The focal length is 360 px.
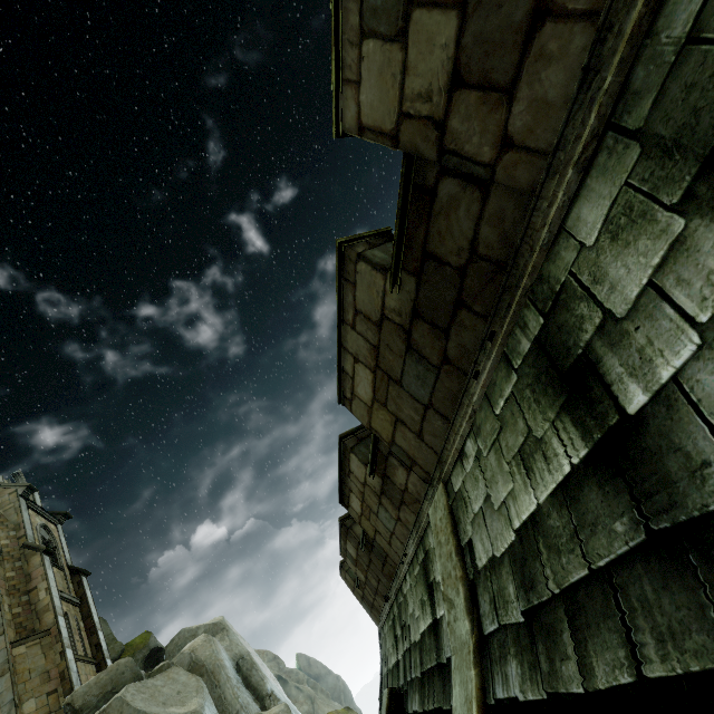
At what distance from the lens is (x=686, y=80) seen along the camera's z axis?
45.9 inches

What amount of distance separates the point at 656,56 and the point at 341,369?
412 cm

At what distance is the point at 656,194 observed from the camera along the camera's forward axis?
1.28 m

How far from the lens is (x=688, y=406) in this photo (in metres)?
1.16

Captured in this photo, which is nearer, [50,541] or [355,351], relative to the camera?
[355,351]

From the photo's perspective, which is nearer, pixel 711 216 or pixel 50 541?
pixel 711 216

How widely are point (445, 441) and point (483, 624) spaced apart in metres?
1.54

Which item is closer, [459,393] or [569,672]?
[569,672]

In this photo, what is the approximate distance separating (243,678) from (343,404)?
23482 millimetres

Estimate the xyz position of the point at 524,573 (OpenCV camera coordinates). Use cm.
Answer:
(102, 132, 218)

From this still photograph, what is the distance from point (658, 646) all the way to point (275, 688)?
27.3 metres

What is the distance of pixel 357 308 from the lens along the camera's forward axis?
3.97 metres

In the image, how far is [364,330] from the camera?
13.4 ft

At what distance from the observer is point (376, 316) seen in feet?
12.3

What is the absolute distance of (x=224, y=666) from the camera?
18906 mm

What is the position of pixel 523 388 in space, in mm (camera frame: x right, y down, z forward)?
(1028, 196, 2201)

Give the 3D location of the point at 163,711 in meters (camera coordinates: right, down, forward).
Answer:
(-7.65, 13.99, 14.10)

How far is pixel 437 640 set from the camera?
162 inches

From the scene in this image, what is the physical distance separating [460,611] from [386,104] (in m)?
4.15

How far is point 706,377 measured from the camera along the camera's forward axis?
1.11 meters

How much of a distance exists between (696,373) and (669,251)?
428 mm

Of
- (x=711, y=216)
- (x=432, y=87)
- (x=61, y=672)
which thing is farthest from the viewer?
(x=61, y=672)

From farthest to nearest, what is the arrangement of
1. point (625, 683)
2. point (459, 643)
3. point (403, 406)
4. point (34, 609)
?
point (34, 609), point (403, 406), point (459, 643), point (625, 683)
